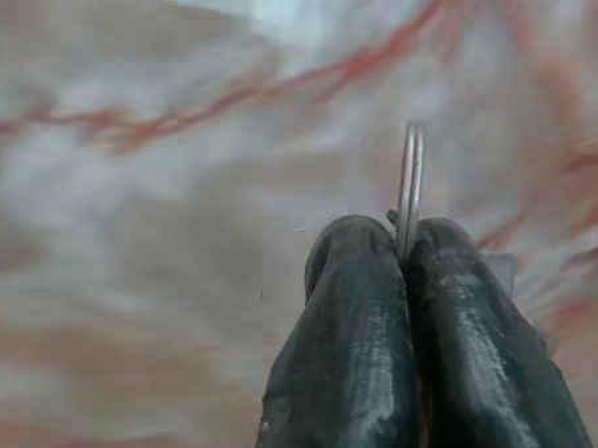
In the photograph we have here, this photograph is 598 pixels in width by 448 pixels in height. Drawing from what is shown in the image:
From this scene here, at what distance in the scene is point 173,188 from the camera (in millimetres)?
275

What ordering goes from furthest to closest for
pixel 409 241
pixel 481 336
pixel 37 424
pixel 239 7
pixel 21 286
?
1. pixel 37 424
2. pixel 21 286
3. pixel 239 7
4. pixel 409 241
5. pixel 481 336

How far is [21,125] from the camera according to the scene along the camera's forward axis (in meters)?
0.242

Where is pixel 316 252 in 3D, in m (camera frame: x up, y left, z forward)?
(-0.005, -0.003, 0.088)

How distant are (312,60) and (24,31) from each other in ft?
0.410

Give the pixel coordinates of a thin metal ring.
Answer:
(411,179)

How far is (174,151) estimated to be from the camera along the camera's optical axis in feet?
0.871

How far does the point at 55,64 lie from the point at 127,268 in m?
0.109

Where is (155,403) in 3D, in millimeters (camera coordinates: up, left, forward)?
(-111, 88, 342)

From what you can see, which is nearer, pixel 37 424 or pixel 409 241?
pixel 409 241

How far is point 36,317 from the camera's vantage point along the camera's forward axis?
0.291 m

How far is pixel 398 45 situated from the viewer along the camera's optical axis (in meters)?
0.270

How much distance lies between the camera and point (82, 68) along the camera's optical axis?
237mm

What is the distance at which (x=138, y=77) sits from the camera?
0.244 metres

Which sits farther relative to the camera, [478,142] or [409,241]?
[478,142]

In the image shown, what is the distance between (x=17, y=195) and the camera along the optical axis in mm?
257

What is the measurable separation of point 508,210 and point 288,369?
32.3cm

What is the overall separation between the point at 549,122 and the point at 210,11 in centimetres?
22.0
